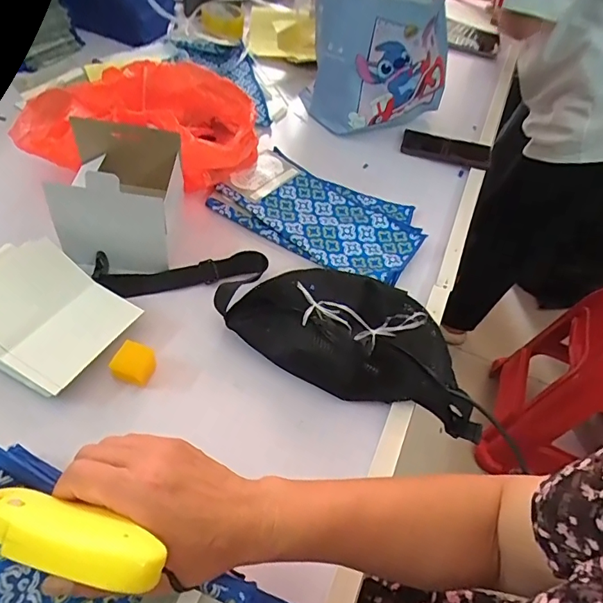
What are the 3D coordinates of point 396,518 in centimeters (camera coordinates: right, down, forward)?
(6.5, 14.9, 32.5)

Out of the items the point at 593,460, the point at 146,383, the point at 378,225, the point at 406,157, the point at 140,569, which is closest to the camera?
the point at 140,569

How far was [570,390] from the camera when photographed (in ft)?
3.358

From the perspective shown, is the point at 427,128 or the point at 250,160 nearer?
the point at 250,160

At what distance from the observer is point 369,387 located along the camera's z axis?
525 mm

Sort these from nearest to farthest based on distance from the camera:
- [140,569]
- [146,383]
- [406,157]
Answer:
[140,569] → [146,383] → [406,157]

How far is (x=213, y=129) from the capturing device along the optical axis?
80.0 centimetres

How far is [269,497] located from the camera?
0.314m

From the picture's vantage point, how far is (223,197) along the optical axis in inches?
27.10

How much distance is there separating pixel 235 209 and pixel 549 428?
0.903 m

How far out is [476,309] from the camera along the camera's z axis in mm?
1728

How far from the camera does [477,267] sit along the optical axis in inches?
61.04

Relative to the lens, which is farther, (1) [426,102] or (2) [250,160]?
(1) [426,102]

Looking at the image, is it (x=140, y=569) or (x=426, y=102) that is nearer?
(x=140, y=569)

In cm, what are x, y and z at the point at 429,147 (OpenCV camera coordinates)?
(24.8, -29.7, 91.5)

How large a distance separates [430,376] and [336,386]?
105 mm

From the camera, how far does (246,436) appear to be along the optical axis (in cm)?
52.1

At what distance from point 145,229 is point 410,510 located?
1.354 feet

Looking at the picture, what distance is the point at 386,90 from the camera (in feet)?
2.641

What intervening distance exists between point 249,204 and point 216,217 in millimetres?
51

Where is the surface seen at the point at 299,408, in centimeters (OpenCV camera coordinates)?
(-0.2, 12.0, 53.1)

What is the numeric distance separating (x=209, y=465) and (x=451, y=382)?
0.316 metres

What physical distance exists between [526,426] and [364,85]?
0.856 m
